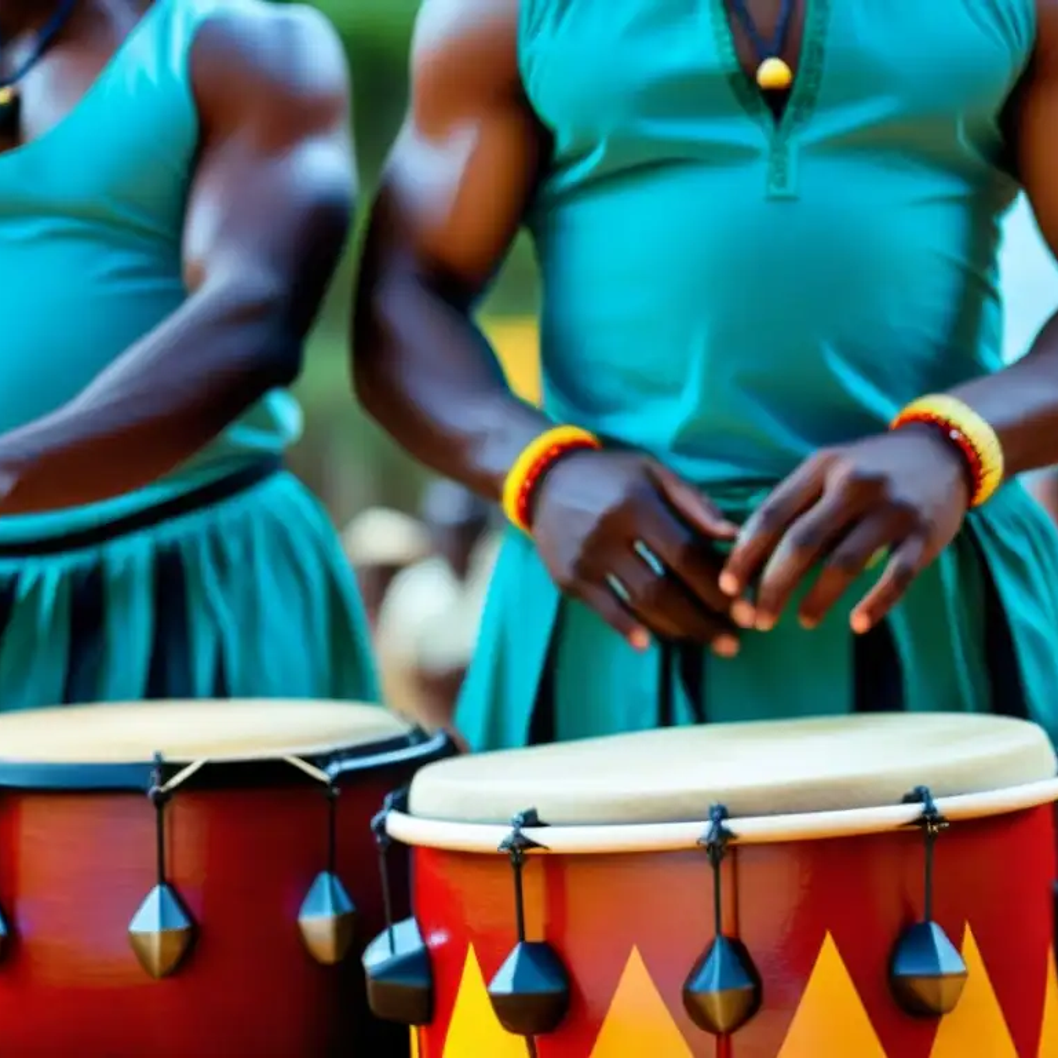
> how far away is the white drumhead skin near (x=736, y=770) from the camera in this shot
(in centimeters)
145.7cm.
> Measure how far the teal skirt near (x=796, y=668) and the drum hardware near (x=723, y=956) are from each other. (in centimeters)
Roughly 41.4cm.
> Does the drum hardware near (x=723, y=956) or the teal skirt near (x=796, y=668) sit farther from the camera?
That would be the teal skirt.
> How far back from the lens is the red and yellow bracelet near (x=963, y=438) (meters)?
Roughly 1.674m from the viewpoint.
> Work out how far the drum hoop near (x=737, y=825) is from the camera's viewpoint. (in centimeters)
Looks like 141.0cm.
